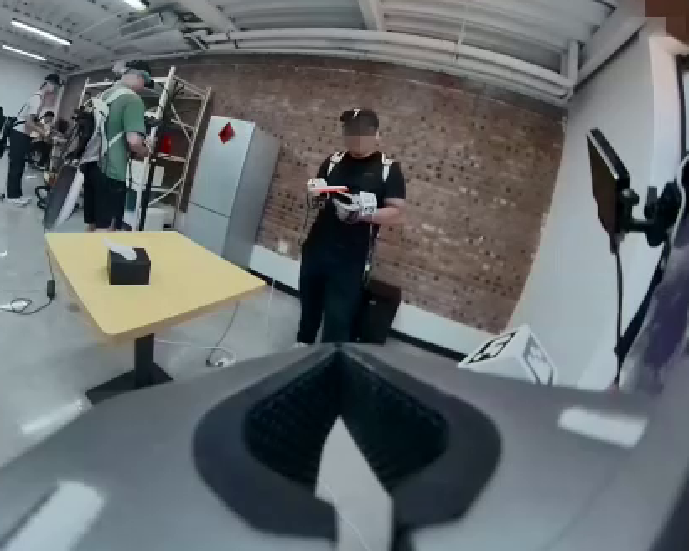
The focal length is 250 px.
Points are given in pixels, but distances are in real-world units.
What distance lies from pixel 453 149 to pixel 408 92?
696mm

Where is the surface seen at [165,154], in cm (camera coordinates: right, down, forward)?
(-201.1, -126.4, 221.1)

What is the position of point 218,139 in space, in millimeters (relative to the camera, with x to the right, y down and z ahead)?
(-1113, -1157, 1847)

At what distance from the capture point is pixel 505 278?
2.154 meters

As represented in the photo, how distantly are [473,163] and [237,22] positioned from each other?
3.228 meters

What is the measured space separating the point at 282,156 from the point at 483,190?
199.3cm

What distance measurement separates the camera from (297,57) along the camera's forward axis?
2071 millimetres

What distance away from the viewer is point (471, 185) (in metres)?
2.013

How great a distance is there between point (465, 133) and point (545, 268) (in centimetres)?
136.4

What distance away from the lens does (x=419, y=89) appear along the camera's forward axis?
1.899 meters

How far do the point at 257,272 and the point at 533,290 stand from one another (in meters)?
2.707

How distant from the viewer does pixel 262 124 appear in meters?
2.344

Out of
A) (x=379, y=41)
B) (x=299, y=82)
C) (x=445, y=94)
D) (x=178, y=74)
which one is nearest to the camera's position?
(x=379, y=41)

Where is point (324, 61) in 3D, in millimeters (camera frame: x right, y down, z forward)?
(-191, -2205, 2022)

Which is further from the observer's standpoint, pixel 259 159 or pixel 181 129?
pixel 181 129

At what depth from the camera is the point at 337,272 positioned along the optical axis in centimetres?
135.6

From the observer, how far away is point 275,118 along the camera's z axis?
2291mm

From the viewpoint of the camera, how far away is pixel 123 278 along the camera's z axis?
0.574 metres

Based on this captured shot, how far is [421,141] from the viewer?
79.47 inches

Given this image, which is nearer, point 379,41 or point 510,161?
point 379,41

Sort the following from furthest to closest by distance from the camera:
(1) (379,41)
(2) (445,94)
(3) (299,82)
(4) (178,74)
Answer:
(4) (178,74), (3) (299,82), (2) (445,94), (1) (379,41)

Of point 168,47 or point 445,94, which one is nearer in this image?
point 445,94

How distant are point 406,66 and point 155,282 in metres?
2.629
